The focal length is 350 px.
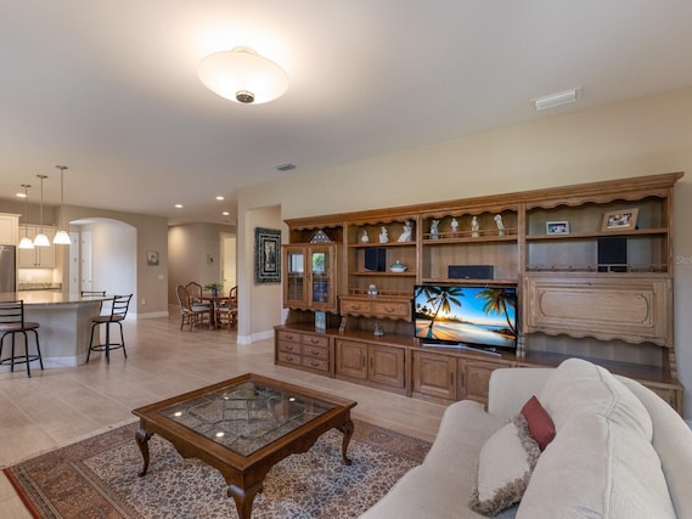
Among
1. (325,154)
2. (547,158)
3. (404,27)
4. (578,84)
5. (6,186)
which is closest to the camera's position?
(404,27)

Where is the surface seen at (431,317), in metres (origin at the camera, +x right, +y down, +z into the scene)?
(0.92, 0.63, 3.85)

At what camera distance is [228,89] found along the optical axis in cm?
216

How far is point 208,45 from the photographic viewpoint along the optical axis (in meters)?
2.27

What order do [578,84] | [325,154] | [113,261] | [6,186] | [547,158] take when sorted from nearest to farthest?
[578,84] < [547,158] < [325,154] < [6,186] < [113,261]

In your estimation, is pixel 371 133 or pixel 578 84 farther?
pixel 371 133

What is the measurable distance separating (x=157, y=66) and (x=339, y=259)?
2837 millimetres

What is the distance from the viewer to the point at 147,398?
363 cm

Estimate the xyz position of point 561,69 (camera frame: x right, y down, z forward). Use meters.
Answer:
(1.58, -1.40, 2.65)

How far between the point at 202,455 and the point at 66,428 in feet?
6.55

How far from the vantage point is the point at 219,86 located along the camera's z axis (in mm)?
2157

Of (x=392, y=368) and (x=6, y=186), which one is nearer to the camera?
(x=392, y=368)

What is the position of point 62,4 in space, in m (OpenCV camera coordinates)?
(-1.55, -1.40, 1.86)

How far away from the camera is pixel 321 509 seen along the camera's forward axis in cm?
200

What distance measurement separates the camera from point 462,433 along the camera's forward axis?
1.94 metres

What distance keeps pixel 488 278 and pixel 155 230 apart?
8.83 metres

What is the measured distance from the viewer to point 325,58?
246 centimetres

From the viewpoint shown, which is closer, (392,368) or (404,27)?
(404,27)

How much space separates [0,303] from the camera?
13.5 feet

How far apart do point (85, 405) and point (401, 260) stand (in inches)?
146

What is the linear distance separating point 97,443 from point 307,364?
239 cm

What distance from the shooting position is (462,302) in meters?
3.67

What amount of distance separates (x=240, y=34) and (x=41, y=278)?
8.76 m
